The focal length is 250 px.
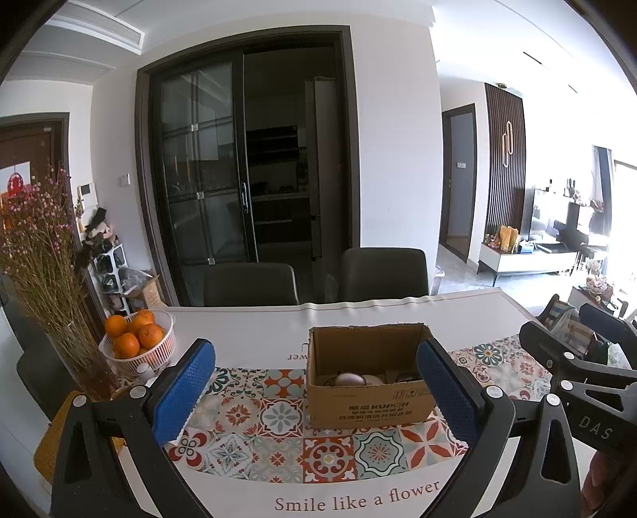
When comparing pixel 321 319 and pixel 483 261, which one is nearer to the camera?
pixel 321 319

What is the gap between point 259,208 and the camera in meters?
3.424

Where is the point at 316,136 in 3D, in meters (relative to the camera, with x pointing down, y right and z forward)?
(-0.949, 0.004, 1.548)

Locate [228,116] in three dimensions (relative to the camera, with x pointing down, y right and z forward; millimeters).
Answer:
(-1054, -597, 1355)

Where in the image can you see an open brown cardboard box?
[368, 383]

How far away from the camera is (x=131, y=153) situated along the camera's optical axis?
128.6 cm

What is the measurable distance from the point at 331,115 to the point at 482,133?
200.5 cm

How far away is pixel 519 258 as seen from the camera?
2.079 metres

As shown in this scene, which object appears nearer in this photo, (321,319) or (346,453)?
(346,453)

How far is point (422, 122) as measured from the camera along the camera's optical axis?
129.8 cm

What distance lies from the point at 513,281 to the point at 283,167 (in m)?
3.489

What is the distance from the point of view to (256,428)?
0.411m

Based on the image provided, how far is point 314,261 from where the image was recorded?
1.980 metres

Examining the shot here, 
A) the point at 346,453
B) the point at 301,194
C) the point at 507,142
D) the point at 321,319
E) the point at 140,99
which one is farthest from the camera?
the point at 301,194

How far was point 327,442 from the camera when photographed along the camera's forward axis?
14.96 inches

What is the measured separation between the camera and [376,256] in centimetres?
99.5

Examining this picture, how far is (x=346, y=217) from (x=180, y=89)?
161.9 centimetres

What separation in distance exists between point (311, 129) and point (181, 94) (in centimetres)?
103.5
